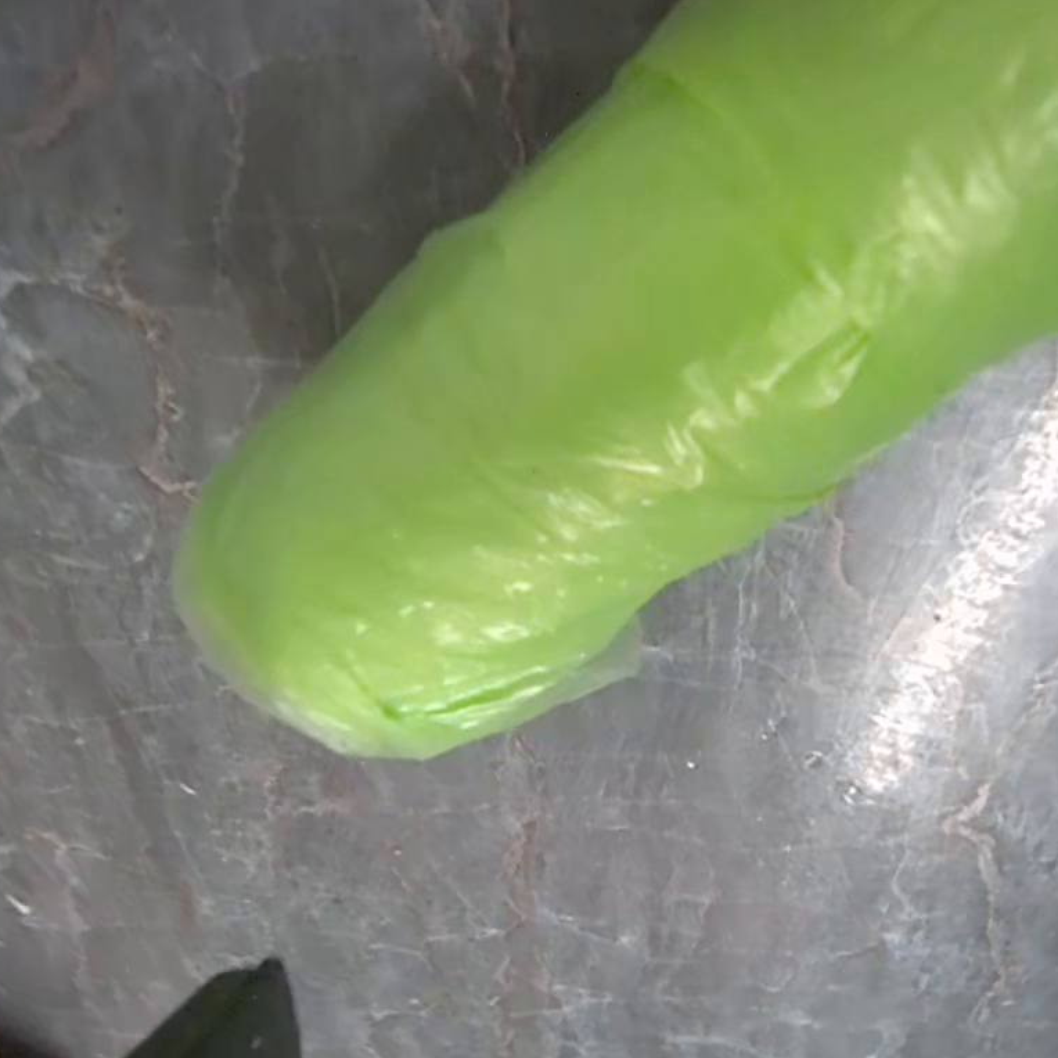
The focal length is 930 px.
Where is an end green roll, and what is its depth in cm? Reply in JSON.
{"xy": [925, 139], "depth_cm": 8.3}
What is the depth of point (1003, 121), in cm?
8.2
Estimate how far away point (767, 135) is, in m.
0.085
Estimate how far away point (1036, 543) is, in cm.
15.5
